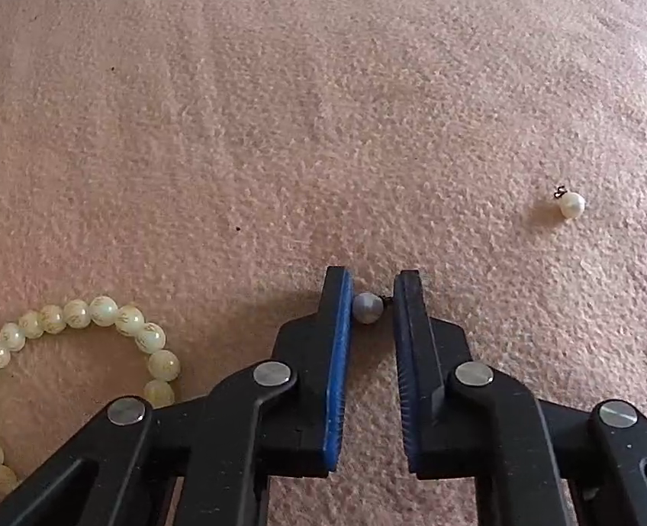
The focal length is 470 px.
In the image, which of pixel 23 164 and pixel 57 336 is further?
pixel 23 164

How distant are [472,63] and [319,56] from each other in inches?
2.60

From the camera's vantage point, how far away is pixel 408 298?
0.353 ft

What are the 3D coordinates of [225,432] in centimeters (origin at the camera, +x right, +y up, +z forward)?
(-1.6, -2.8, 7.2)

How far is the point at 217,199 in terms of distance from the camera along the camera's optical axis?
0.140 m

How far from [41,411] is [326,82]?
0.147 m

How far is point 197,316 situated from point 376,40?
5.31 inches

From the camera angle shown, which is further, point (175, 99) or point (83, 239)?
point (175, 99)

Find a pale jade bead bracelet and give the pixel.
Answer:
(61, 369)

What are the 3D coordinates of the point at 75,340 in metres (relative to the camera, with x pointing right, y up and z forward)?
(-0.067, -0.024, 0.115)

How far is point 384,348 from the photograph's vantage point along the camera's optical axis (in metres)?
0.122

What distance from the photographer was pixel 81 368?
11.2 centimetres

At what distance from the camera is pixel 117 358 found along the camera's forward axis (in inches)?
4.49

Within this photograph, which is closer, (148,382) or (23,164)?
(148,382)

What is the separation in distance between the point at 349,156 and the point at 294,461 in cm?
10.4

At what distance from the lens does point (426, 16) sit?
19.4cm

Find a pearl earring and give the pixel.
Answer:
(368, 307)

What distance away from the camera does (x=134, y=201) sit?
0.448 ft

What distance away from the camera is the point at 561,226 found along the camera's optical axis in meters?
0.144
